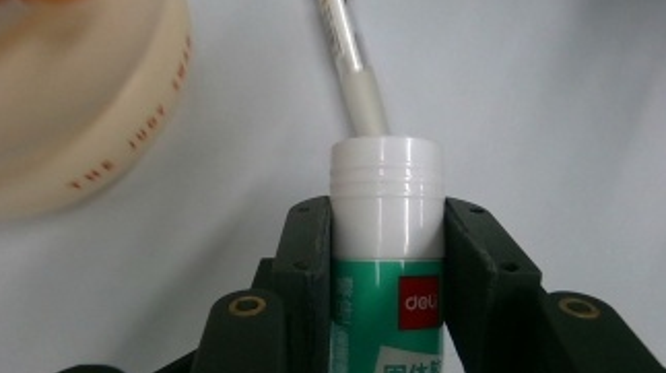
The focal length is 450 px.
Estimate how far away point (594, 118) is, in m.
0.17
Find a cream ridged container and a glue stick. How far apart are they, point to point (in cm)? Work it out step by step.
Cream ridged container: at (42, 102), depth ≈ 8.2 cm
Glue stick: at (386, 182), depth ≈ 7.9 cm
Offset across the image ≈ 6.5 cm
Depth offset = 8.2 - 7.9 = 0.3 cm
Total distance = √(offset across the image² + depth offset²) = √(6.5² + 0.3²) = 6.5 cm
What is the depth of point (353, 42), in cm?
15.1
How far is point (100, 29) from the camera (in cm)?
8.3
